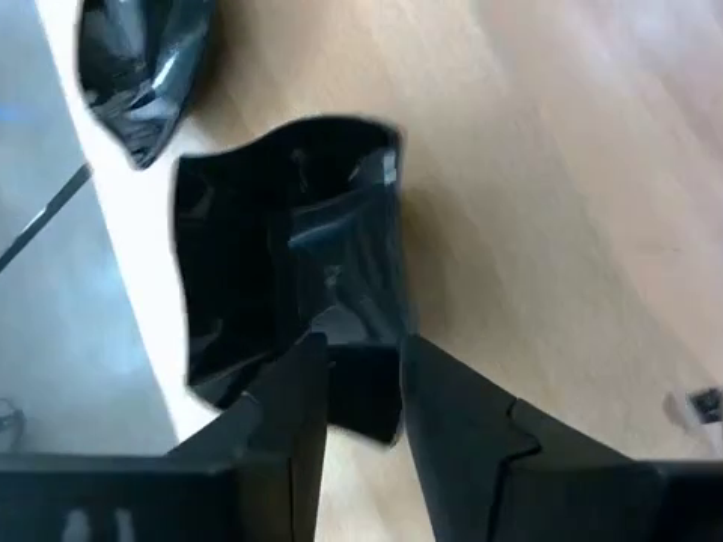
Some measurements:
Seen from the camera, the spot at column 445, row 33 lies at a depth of 29.7 centimeters.
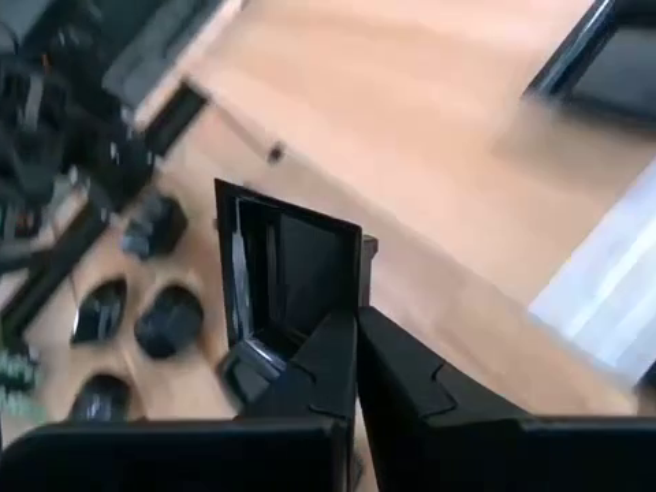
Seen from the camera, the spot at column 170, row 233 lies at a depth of 54.9 centimeters.
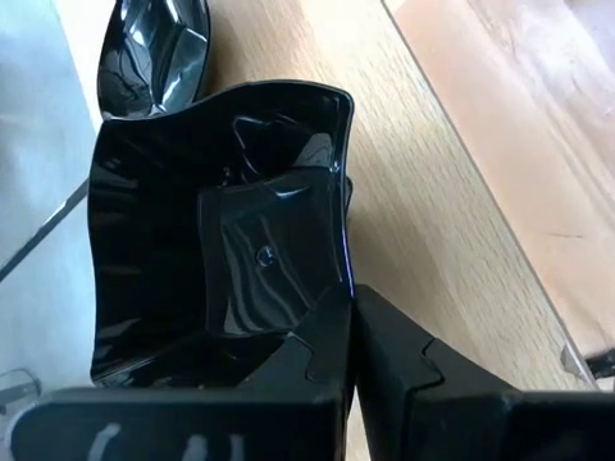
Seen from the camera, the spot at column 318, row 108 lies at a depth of 12.8 centimeters.
